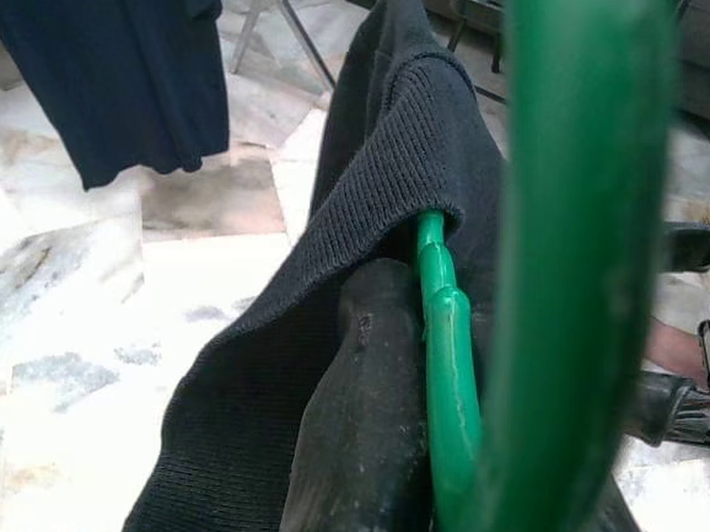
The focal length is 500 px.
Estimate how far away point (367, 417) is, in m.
0.068
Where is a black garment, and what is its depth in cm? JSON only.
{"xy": [116, 53], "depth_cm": 78.7}
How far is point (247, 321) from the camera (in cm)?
10.5
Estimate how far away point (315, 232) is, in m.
0.106
